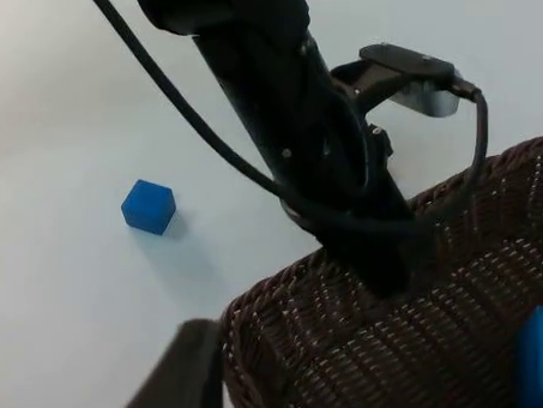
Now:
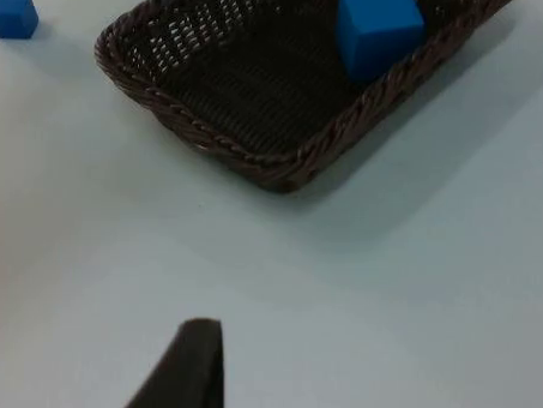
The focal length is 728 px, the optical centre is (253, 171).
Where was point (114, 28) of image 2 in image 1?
[244, 303]
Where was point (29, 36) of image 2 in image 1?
[162, 231]
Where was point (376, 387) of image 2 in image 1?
out of view
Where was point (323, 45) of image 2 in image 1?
[493, 339]
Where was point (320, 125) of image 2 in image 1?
out of view
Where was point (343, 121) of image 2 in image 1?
out of view
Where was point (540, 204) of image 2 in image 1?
out of view
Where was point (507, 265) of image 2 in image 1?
out of view
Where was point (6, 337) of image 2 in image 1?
out of view
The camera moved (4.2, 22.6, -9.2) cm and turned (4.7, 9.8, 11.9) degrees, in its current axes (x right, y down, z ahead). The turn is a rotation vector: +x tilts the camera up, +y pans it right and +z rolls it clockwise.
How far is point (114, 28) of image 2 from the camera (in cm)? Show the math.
Same point in image 1: (244, 303)
Lens distortion: small
With the camera's turn undone = (244, 303) rotated by (-4.7, -9.8, -11.9) degrees = (152, 380)
Shift in y = 380 − 28 = 352 px
Pixels from centre = 380 − 171 = 209 px
Depth = (focal length × move down − pixels from centre × move ahead) / shift = (728 × 22.6 − 209 × (-9.2)) / 352 = (16452.8 − (-1922.8)) / 352 = 18375.6 / 352 = 52.2 cm
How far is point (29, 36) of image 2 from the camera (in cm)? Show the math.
Same point in image 1: (162, 231)
Lens distortion: small
With the camera's turn undone = (162, 231) rotated by (-4.7, -9.8, -11.9) degrees = (52, 326)
Shift in y = 326 − 36 = 290 px
Pixels from centre = 326 − 171 = 155 px
Depth = (focal length × move down − pixels from centre × move ahead) / shift = (728 × 22.6 − 155 × (-9.2)) / 290 = (16452.8 − (-1426)) / 290 = 17878.8 / 290 = 61.7 cm
